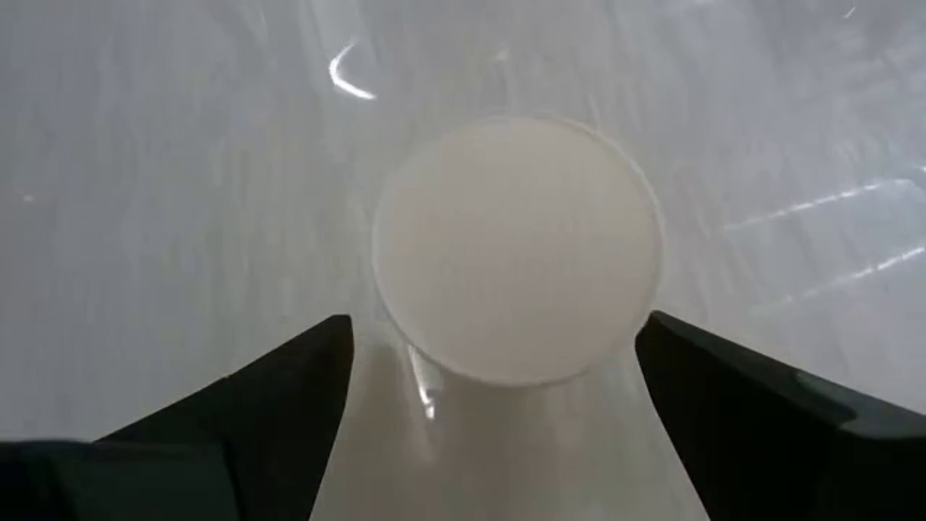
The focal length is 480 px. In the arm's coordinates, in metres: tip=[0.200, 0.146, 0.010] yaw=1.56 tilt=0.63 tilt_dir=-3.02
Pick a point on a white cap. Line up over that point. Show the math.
White cap: pixel (520, 251)
Where the gripper would land: (506, 338)
Offset right in the picture ≈ 0.003 m
Offset up in the picture ≈ 0.010 m
Picture right, in the arm's axes = (cos(yaw), sin(yaw)) = (cos(1.56), sin(1.56)) = (0.011, 1.000)
Picture up, in the arm's axes = (-sin(yaw), cos(yaw)) = (-1.000, 0.011)
Move = offset right * picture right + offset up * picture up = 0.003 * (0.011, 1.000) + 0.010 * (-1.000, 0.011) = (-0.010, 0.003) m
Goal = tip + move = (0.200, 0.146) + (-0.010, 0.003) = (0.190, 0.149) m
Length of the move = sqrt((-0.010)^2 + 0.003^2) = 0.010 m
Lined up before the move (within 0.02 m)? 0.010 < 0.02, so yes
